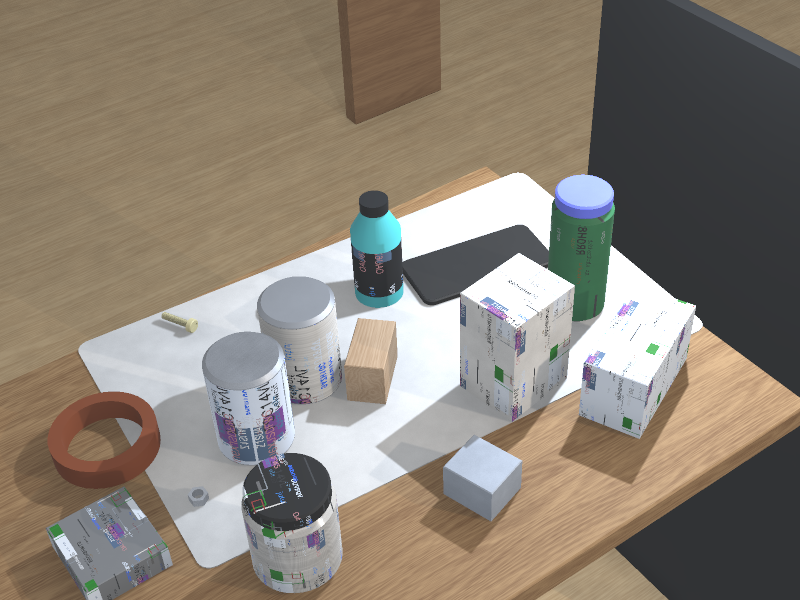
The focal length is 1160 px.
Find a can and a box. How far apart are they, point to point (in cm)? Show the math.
Can: at (249, 397), depth ≈ 102.4 cm
Box: at (515, 335), depth ≈ 104.1 cm
Difference in the image plane ≈ 24.3 cm
Depth difference = 104.1 - 102.4 = 1.7 cm
Total distance = √(difference in the image plane² + depth difference²) = √(24.3² + 1.7²) = 24.4 cm
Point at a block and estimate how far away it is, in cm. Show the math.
Position in the image: (482, 477)
Opposite edges: (451, 459), (513, 495)
Size in pixels = √((513 - 451)² + (495 - 459)²) = 72 px
True size ≈ 6.5 cm
Depth = focal length × true size / size in pixels = 1160 × 6.5 / 72 = 104.7 cm
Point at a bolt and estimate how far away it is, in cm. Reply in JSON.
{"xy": [188, 324], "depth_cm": 121.9}
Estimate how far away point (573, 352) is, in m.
1.19
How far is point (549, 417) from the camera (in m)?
1.12
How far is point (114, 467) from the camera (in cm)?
106.1
